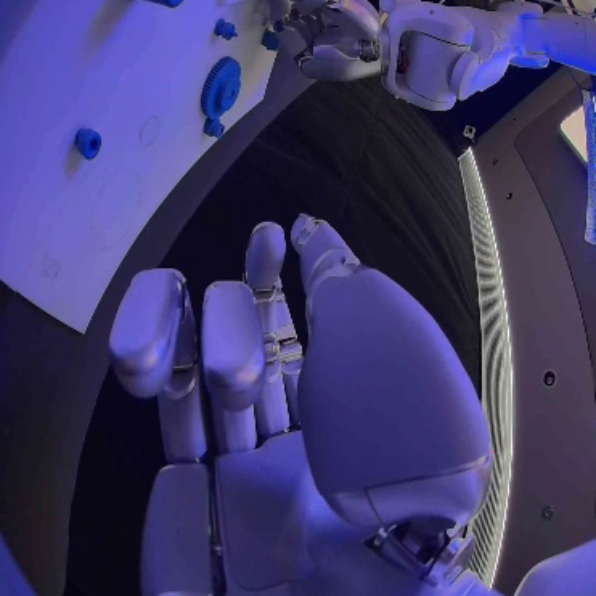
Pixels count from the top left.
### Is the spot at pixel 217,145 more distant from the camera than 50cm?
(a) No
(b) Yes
a

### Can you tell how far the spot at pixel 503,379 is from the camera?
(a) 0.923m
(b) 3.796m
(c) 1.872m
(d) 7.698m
a

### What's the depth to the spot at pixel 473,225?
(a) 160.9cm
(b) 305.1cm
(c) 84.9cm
a

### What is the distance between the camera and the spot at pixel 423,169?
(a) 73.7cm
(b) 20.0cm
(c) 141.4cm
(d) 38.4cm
c

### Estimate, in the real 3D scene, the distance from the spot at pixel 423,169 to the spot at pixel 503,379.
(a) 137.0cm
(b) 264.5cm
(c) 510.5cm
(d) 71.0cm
a

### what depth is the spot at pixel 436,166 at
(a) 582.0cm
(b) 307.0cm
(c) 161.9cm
c

